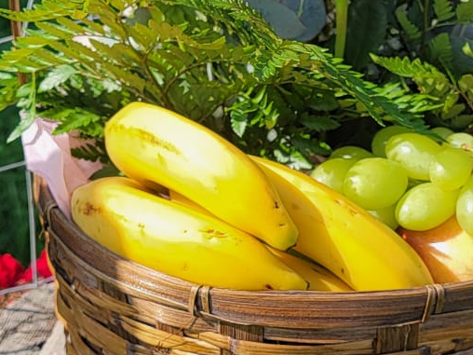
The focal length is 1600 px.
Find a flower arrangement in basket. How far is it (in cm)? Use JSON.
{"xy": [310, 119], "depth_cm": 88.6}
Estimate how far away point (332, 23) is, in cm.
94.4
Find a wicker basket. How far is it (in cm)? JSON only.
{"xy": [312, 347], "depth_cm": 76.3}
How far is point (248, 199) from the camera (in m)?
0.785
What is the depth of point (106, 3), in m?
0.832
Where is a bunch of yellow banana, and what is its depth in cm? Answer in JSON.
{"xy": [232, 216], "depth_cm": 79.7}
